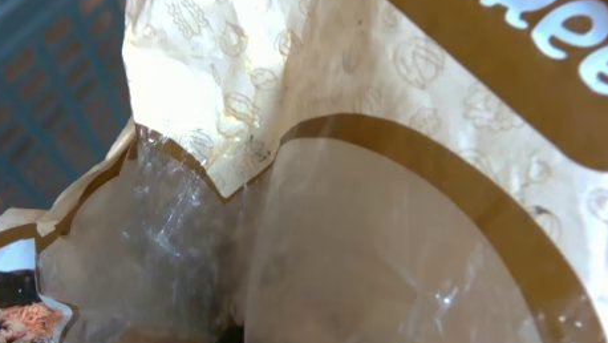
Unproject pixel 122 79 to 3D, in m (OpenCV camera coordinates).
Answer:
(-0.168, -0.085, 0.403)

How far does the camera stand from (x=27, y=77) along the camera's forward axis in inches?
11.95

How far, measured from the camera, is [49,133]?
35.2 cm

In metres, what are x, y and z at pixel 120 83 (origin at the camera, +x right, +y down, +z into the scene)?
(-0.170, -0.081, 0.403)

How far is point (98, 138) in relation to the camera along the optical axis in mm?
417

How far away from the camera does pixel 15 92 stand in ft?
0.983

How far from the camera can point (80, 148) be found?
15.66 inches

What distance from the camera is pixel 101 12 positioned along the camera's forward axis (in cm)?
33.7

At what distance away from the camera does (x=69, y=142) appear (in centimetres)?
38.1

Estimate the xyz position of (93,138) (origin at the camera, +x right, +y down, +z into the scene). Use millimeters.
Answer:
(-200, -31, 410)

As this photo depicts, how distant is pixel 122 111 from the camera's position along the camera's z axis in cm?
43.1

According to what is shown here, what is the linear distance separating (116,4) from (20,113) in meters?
0.111

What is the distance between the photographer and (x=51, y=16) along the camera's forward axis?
0.976 ft
